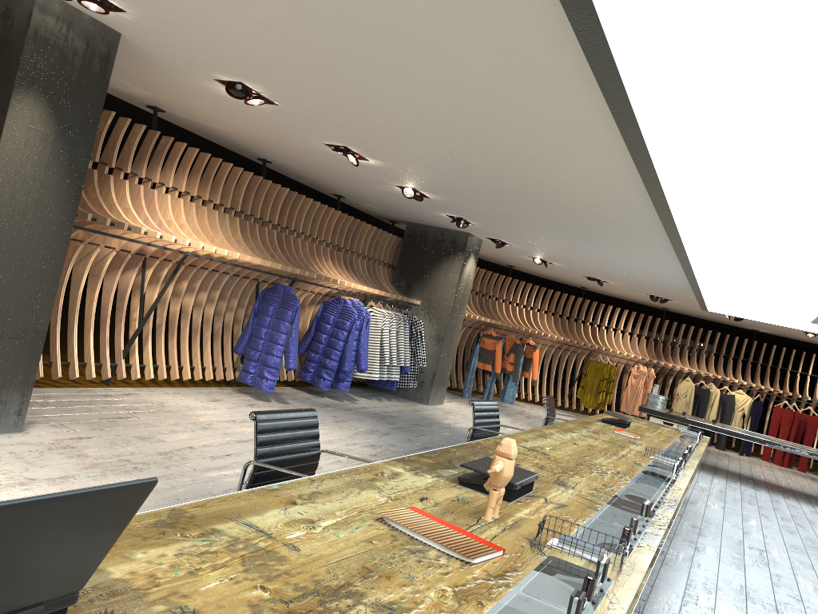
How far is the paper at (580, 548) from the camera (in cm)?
246.5
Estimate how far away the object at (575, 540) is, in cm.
246.4
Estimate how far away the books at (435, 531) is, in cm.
224.2
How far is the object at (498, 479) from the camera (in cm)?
257.9
